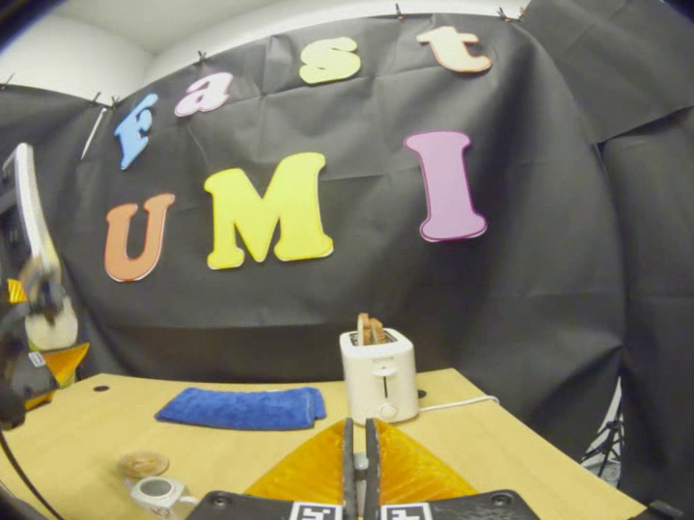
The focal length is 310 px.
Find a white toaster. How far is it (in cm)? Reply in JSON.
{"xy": [377, 374], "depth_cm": 48.9}
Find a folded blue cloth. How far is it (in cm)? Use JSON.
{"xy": [239, 408], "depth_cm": 56.3}
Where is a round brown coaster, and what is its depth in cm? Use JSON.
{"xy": [143, 462], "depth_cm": 31.7}
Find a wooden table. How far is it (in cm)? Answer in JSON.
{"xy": [514, 469], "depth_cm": 29.2}
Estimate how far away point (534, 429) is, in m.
0.62
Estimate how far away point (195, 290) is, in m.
0.77
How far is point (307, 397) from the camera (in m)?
0.61
